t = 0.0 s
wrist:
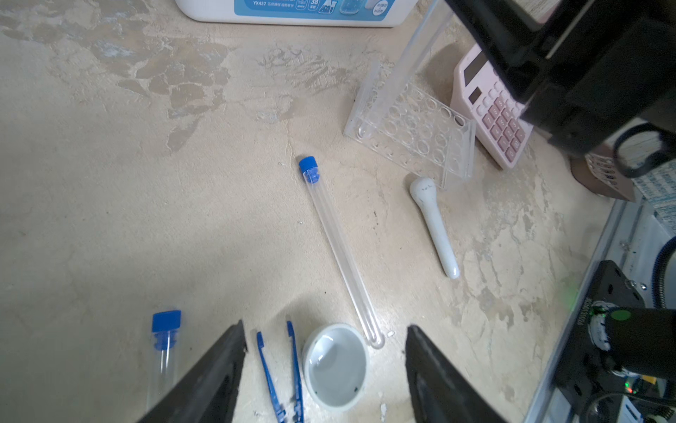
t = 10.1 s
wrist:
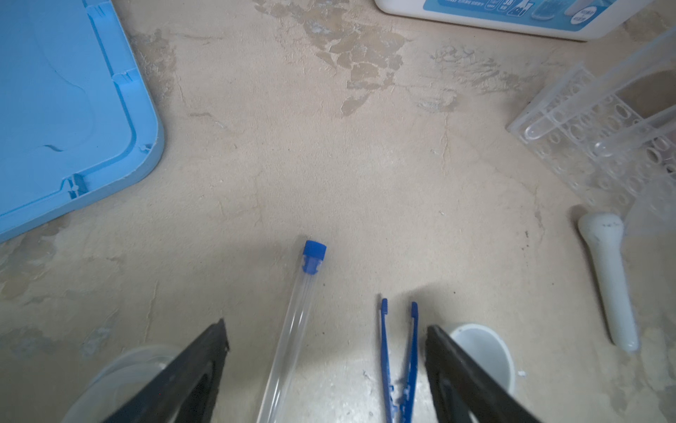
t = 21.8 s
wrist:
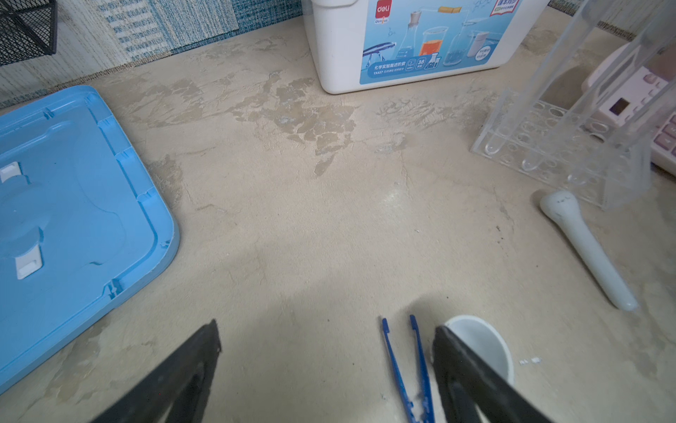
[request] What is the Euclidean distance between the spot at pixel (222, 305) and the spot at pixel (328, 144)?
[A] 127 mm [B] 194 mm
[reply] [B] 194 mm
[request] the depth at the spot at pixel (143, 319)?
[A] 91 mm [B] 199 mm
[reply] [B] 199 mm
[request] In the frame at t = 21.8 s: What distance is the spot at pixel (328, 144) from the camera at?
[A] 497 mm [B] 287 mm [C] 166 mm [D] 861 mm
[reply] [B] 287 mm
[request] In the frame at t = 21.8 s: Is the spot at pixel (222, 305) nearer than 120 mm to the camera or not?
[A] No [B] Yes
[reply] [A] No
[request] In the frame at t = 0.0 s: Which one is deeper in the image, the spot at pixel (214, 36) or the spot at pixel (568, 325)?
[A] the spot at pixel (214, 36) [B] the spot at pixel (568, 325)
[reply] [B] the spot at pixel (568, 325)
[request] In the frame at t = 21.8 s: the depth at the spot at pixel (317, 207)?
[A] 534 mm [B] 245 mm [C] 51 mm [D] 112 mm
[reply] [B] 245 mm
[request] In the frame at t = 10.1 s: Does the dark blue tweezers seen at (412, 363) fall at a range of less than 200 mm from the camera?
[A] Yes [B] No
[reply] [A] Yes
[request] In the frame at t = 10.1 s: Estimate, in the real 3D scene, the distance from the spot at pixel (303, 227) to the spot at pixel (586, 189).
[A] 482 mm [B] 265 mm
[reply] [B] 265 mm
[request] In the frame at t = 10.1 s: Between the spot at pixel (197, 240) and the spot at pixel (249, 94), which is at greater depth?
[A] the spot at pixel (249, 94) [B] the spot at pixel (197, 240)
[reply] [A] the spot at pixel (249, 94)
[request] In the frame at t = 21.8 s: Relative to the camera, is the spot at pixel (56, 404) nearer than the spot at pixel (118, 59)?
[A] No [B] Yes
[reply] [B] Yes
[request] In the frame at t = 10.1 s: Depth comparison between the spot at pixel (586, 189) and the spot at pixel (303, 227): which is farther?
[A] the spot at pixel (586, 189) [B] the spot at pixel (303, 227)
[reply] [A] the spot at pixel (586, 189)
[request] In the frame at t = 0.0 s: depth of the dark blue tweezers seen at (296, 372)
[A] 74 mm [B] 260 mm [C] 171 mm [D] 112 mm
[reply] [C] 171 mm
